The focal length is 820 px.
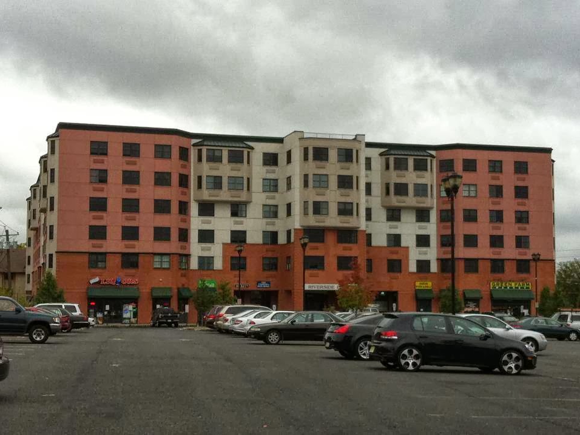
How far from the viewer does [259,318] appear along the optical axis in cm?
3947

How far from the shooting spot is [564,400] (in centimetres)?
1478

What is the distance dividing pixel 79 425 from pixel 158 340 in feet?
89.9

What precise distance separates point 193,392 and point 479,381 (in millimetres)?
6949

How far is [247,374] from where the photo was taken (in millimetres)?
18609

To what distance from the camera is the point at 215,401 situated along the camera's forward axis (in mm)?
13273

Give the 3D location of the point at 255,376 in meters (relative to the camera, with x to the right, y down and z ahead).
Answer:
(-0.77, 3.51, 18.02)

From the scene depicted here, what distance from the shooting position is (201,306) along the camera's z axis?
72624 mm

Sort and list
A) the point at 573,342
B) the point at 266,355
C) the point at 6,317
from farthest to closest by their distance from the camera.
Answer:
the point at 573,342
the point at 6,317
the point at 266,355

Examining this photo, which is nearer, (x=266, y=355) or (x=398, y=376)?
(x=398, y=376)

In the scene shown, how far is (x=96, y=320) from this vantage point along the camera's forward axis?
79.4 meters

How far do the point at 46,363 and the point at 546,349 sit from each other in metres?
22.6

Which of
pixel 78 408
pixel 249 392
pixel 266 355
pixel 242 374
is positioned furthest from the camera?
pixel 266 355

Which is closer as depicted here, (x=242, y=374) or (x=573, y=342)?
(x=242, y=374)

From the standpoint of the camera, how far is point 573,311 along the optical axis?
181 ft

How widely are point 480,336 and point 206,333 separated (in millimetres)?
30746

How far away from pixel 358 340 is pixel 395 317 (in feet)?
14.1

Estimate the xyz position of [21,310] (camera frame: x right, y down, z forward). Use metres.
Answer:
(-10.29, 3.58, 31.30)

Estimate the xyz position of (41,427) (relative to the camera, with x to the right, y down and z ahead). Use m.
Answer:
(-3.15, 2.67, 10.37)

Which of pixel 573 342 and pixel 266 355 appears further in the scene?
pixel 573 342

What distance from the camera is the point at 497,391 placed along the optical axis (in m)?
16.2

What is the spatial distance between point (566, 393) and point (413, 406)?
15.0 feet

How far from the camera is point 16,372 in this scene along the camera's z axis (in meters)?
18.5
